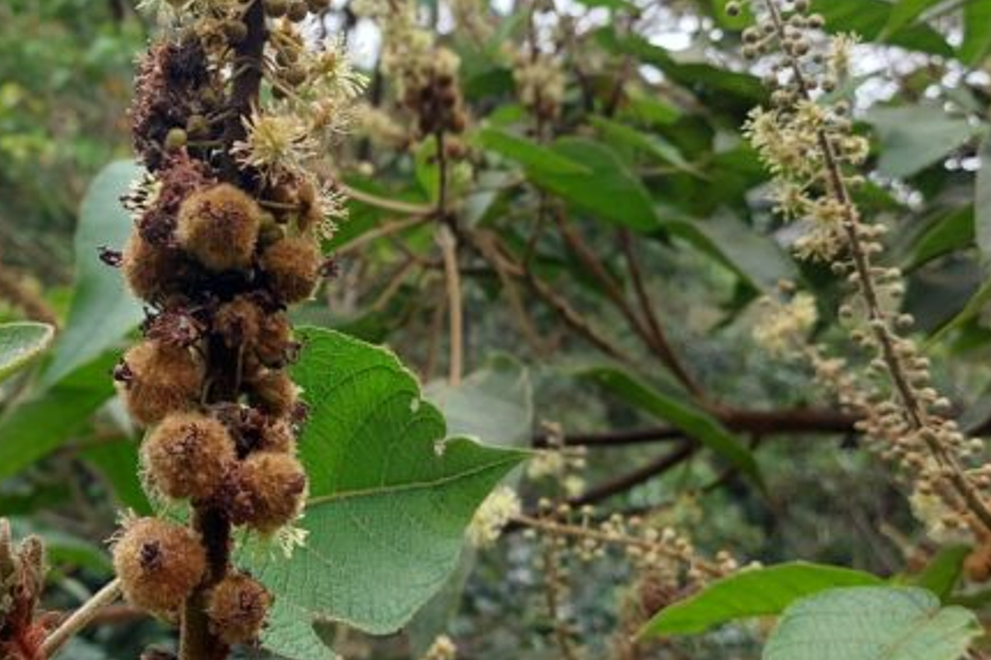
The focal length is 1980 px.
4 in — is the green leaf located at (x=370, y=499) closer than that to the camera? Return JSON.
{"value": false}
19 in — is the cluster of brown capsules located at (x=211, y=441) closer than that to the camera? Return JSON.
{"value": true}
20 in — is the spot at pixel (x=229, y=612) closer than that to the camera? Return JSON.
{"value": true}
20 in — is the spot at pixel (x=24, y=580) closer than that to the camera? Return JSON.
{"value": true}
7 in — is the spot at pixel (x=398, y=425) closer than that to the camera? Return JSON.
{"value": false}
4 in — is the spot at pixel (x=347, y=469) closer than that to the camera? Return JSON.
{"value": false}
